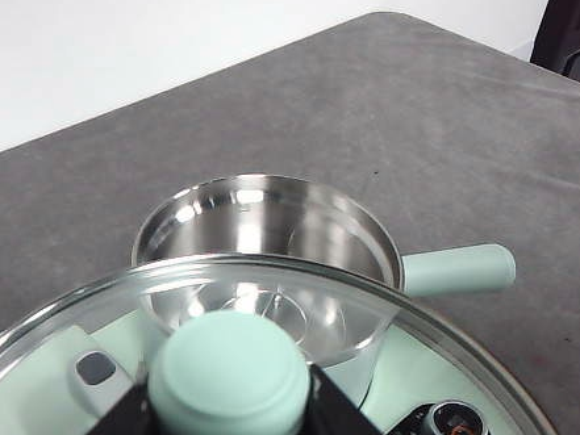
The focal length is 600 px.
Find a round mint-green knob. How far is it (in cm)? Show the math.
Pixel: (228, 380)
Opposite edges: (149, 387), (308, 387)
Size in the image = 308 - 149 = 159 px
Real size ≈ 2.8 cm
Depth = focal length × real size / size in the image = 600 × 2.8 / 159 = 10.6 cm
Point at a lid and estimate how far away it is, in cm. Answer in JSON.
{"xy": [38, 389], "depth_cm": 16.0}
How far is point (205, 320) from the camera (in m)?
0.116
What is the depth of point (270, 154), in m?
0.667
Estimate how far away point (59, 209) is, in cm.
58.8
